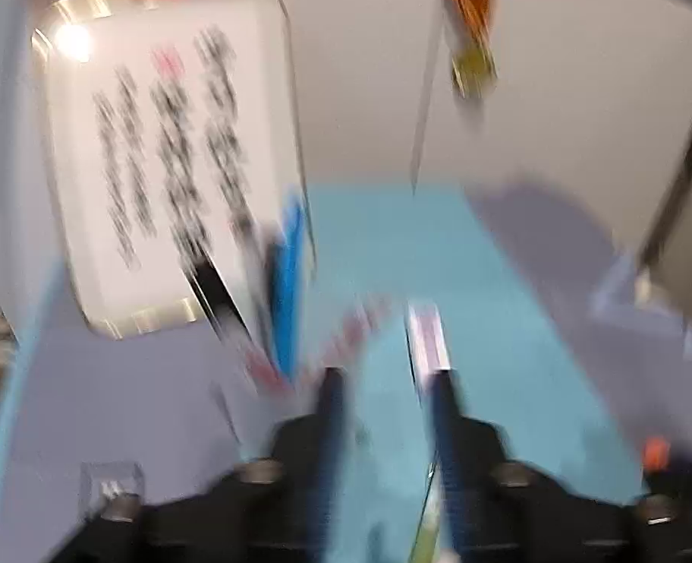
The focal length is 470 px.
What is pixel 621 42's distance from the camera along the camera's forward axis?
1.832ft

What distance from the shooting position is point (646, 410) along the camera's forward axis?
0.287 meters

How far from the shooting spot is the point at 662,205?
77.6 centimetres

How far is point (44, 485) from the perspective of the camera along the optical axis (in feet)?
0.721

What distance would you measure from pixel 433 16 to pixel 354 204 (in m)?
0.294

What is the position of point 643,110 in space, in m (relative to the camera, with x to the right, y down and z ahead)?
(0.502, -0.292, 0.638)

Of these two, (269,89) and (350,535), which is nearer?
(350,535)

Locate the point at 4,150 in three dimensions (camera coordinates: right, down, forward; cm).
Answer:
(-50.1, -18.0, 52.2)

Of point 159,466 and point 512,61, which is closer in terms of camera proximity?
point 159,466

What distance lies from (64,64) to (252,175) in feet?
0.553

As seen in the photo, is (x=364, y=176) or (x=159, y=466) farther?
(x=364, y=176)

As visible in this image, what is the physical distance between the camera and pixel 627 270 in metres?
0.419

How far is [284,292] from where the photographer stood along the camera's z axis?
233mm

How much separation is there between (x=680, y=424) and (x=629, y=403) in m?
0.049

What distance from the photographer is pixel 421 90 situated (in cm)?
60.5

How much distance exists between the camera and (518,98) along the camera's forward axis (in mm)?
621

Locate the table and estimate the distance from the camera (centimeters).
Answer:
(490,302), 37.3 centimeters

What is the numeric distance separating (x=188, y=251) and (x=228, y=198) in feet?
0.160
